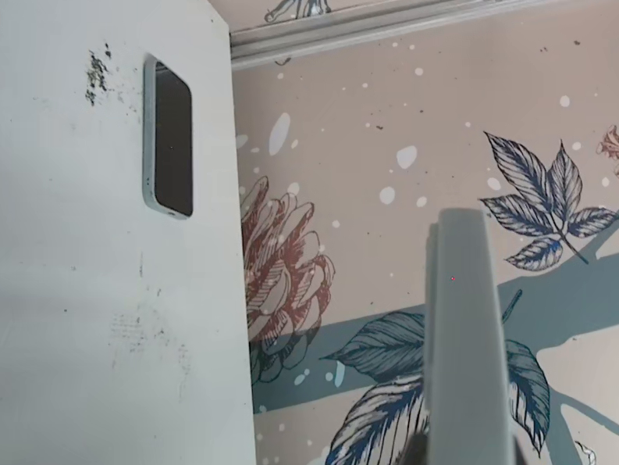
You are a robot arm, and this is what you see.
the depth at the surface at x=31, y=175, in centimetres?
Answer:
Approximately 43.7 centimetres.
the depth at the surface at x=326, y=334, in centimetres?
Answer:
Approximately 77.0 centimetres.
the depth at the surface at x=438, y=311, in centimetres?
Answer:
Approximately 8.4 centimetres.
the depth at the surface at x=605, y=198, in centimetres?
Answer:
Approximately 66.0 centimetres.
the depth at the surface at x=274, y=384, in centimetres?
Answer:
Approximately 78.5 centimetres.
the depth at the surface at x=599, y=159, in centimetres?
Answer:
Approximately 67.1 centimetres.
